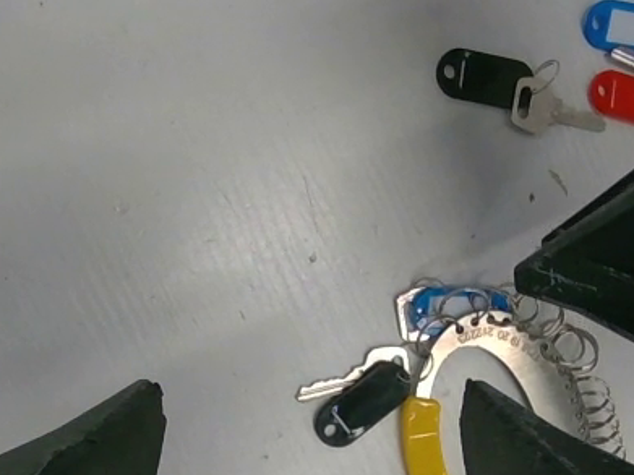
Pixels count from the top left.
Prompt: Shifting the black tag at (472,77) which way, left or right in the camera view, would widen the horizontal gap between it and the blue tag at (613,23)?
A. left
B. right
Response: A

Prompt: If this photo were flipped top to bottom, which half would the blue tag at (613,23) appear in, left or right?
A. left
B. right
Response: B

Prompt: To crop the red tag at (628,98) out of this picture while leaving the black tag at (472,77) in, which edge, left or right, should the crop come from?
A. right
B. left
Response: A

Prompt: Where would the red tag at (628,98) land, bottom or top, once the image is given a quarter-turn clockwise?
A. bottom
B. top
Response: A

